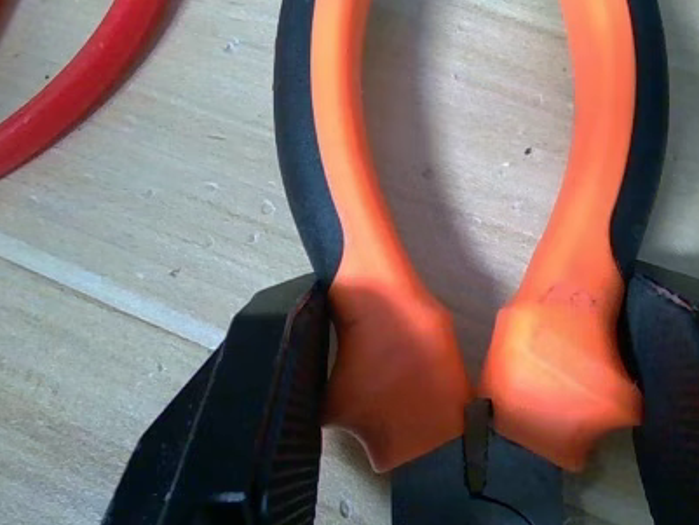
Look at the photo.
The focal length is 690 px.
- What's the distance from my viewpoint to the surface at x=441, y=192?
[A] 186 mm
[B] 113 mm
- B
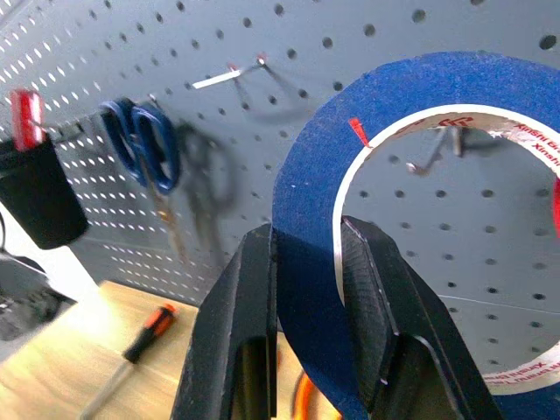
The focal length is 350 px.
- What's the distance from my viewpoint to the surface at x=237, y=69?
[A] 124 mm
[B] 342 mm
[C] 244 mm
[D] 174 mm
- C
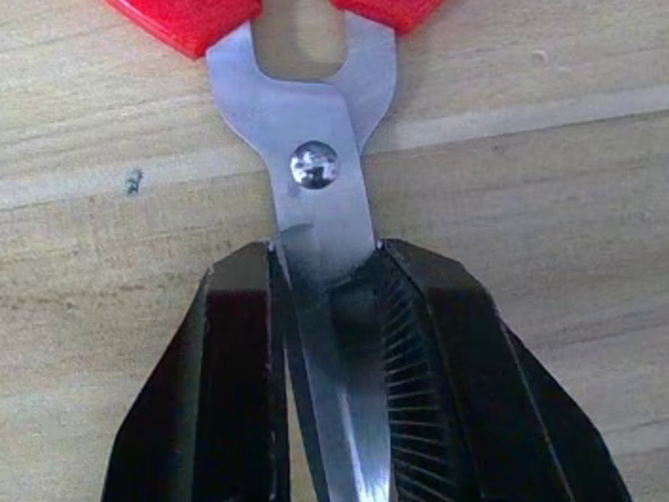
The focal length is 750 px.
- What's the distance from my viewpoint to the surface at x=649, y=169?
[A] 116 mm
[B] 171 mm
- A
